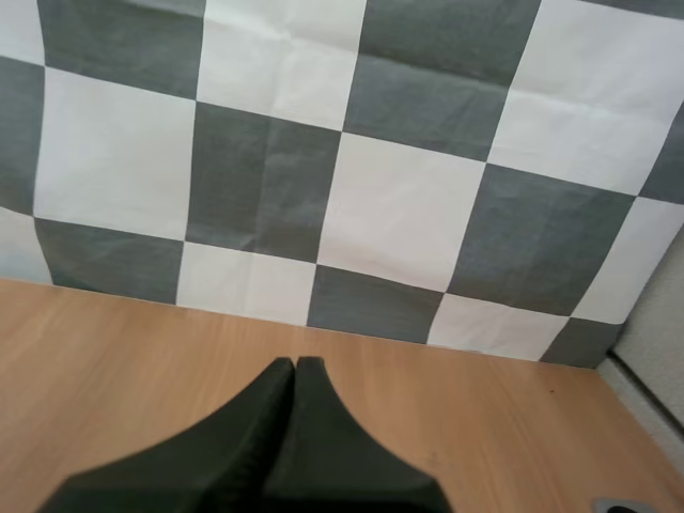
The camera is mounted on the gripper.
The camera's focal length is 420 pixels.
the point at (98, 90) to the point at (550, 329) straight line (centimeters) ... 58.4
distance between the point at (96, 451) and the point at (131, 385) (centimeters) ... 6.9
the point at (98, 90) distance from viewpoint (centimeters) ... 42.3
